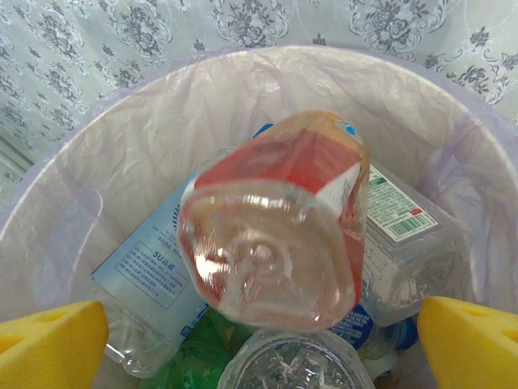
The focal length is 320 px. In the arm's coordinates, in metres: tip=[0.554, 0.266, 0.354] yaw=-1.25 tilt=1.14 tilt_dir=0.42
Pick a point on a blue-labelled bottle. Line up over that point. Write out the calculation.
Blue-labelled bottle: at (154, 268)
Where the gripper would land: (270, 324)
Offset right in the picture: about -0.064 m
Offset up in the picture: about 0.040 m
Picture right, in the arm's axes = (cos(yaw), sin(yaw)) = (cos(-1.25), sin(-1.25)) = (0.315, -0.949)
Picture up, in the arm's axes = (-sin(yaw), cos(yaw)) = (0.949, 0.315)
Move = offset right * picture right + offset up * picture up = -0.064 * (0.315, -0.949) + 0.040 * (0.949, 0.315) = (0.018, 0.073) m
Goal = tip + move = (0.554, 0.266) + (0.018, 0.073) = (0.572, 0.339) m
Length of the move = sqrt(0.018^2 + 0.073^2) = 0.075 m
Lined up before the move (within 0.02 m)? 0.075 >= 0.02, so no
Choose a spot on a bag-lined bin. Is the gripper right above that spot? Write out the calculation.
Bag-lined bin: at (98, 186)
Where the gripper would land: (270, 324)
Offset right in the picture: about -0.129 m
Offset up in the picture: about 0.116 m
Picture right, in the arm's axes = (cos(yaw), sin(yaw)) = (cos(-1.25), sin(-1.25)) = (0.315, -0.949)
Picture up, in the arm's axes = (-sin(yaw), cos(yaw)) = (0.949, 0.315)
Move = offset right * picture right + offset up * picture up = -0.129 * (0.315, -0.949) + 0.116 * (0.949, 0.315) = (0.069, 0.159) m
Goal = tip + move = (0.554, 0.266) + (0.069, 0.159) = (0.623, 0.425) m
Length of the move = sqrt(0.069^2 + 0.159^2) = 0.173 m
Lined up (within 0.02 m)? 0.173 >= 0.02, so no
